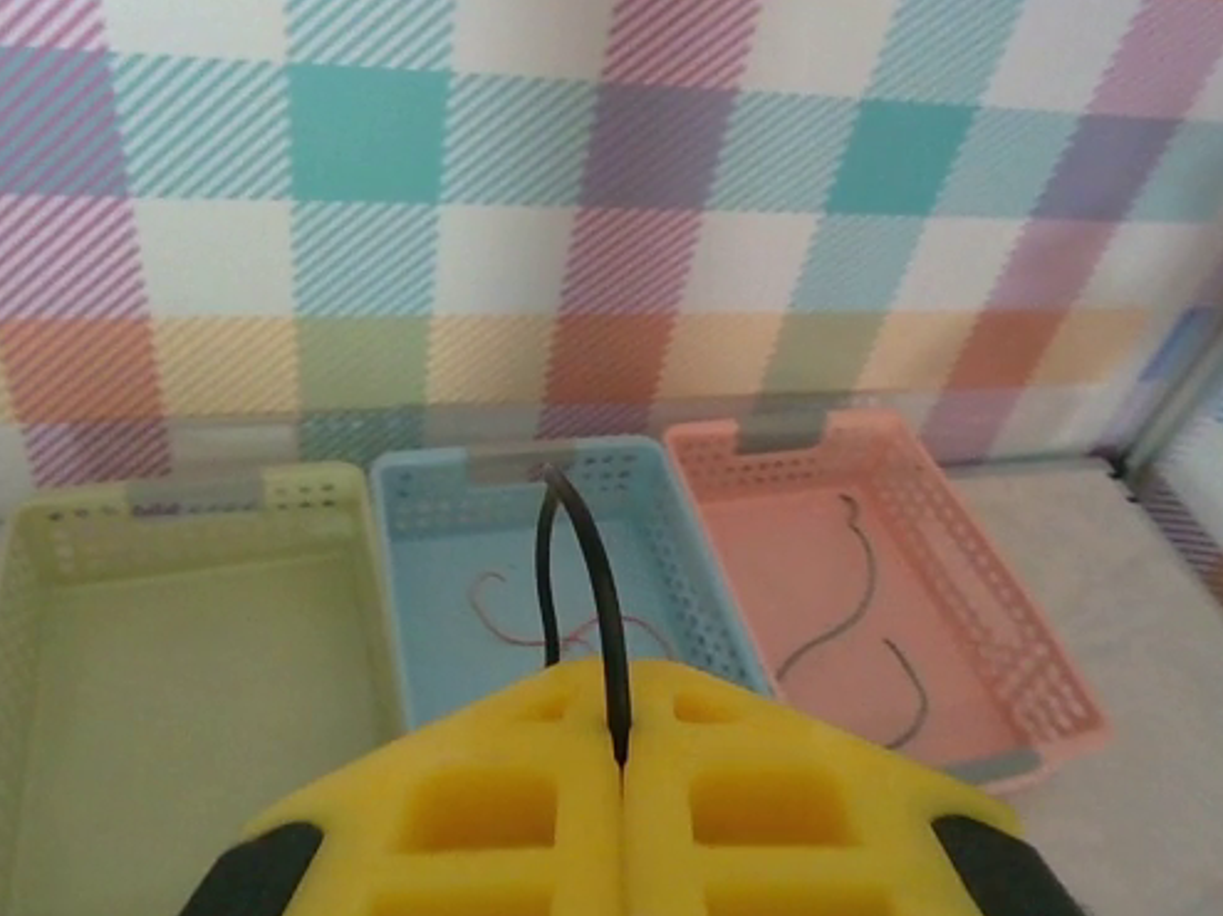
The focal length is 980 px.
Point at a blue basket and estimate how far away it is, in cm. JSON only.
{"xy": [456, 506], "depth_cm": 69.3}
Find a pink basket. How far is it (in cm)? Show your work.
Pixel: (894, 630)
Edge pixels: (769, 430), (995, 789)
Span in the image = √((995 − 769)² + (789 − 430)²) = 424 px
Physical span ≈ 29.7 cm
Depth = focal length × physical span / span in the image = 980 × 29.7 / 424 = 68.6 cm
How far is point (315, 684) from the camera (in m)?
0.608
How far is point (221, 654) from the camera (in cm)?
61.2
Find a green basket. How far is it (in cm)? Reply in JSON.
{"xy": [191, 659], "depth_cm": 60.5}
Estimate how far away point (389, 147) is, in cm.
56.6
